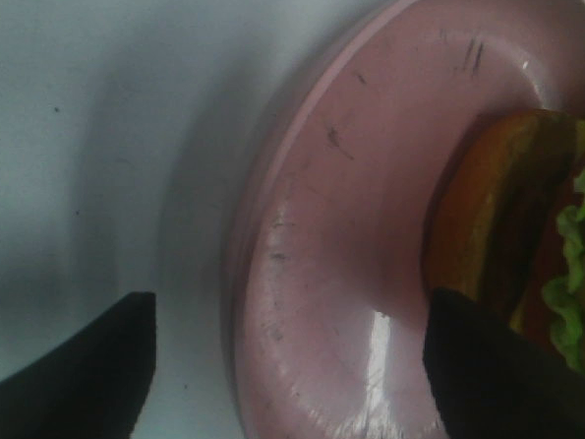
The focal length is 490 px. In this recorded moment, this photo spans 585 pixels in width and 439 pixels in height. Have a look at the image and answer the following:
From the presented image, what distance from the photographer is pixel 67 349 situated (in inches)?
3.50

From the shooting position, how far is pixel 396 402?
6.95 inches

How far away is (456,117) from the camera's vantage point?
0.549 ft

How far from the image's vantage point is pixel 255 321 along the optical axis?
0.460 feet

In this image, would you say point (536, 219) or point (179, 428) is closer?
point (179, 428)

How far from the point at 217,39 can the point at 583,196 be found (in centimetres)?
11.6

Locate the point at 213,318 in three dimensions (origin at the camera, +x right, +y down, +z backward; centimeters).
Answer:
(-2.1, 2.7, -13.5)

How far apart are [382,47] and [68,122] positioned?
91 mm

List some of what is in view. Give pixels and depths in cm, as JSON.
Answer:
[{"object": "burger", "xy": [513, 228], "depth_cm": 16.4}, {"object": "pink plate", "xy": [341, 307], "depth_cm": 15.6}]

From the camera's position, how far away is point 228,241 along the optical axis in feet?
0.437

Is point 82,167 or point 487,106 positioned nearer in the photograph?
point 82,167

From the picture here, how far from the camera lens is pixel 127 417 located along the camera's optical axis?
10.1 centimetres

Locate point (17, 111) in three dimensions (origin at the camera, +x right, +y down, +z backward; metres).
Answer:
(-0.057, -0.022, -0.102)

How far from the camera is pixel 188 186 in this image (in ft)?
0.407

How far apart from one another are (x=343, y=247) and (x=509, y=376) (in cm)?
7.4

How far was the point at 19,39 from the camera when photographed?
0.099 m

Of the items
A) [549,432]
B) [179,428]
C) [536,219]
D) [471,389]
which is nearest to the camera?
[549,432]

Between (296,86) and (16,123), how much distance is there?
69mm
